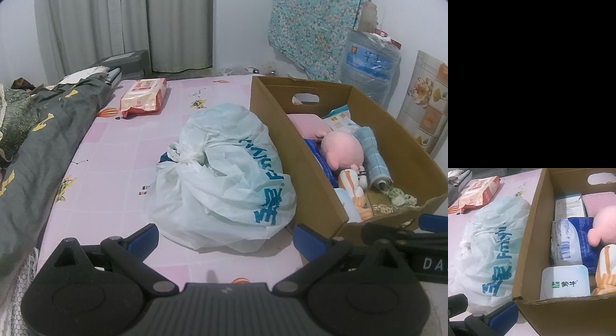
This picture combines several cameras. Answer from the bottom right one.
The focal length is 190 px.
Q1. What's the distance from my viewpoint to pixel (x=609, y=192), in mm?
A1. 437mm

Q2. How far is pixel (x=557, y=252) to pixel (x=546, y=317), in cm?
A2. 14.2cm

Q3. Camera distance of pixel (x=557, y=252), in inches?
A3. 12.2in

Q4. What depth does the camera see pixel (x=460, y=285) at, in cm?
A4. 28.6cm

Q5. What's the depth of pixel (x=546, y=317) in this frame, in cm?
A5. 19.0cm

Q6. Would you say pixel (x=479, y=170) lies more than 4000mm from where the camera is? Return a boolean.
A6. False

